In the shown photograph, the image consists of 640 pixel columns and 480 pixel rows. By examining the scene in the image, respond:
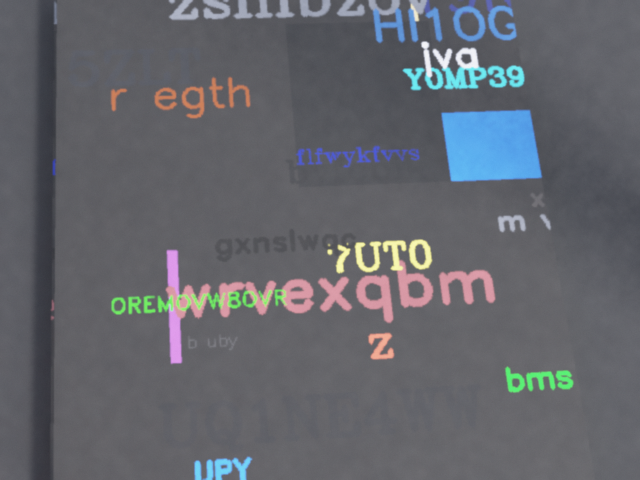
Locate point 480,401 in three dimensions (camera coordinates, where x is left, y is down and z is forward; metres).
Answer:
(-0.049, 0.049, 0.324)

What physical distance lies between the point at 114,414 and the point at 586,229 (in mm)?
166

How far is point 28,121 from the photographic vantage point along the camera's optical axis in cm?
35.6

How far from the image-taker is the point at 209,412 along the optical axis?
0.315m

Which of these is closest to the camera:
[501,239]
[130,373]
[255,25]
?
[130,373]

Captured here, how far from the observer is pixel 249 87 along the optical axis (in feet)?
1.173

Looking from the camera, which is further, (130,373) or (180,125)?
(180,125)

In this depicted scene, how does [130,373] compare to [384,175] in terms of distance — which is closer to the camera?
[130,373]

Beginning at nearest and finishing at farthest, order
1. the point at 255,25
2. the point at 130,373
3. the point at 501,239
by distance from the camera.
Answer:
the point at 130,373
the point at 501,239
the point at 255,25

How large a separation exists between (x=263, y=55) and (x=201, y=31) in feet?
0.075

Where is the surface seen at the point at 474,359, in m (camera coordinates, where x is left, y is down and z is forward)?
(-0.048, 0.037, 0.329)

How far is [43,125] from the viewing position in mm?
356

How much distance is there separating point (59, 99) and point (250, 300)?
9.3 cm

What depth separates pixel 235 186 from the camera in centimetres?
34.4

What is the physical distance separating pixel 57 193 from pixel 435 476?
0.146m

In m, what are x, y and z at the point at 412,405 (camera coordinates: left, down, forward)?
(-0.028, 0.050, 0.322)

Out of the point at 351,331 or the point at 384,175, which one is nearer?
the point at 351,331

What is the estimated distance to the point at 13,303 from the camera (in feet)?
1.089

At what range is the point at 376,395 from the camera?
322mm

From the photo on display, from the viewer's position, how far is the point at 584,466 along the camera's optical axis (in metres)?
0.319

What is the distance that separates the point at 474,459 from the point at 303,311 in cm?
6.8

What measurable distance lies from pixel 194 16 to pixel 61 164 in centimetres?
7.0

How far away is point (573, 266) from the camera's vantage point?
0.354 meters
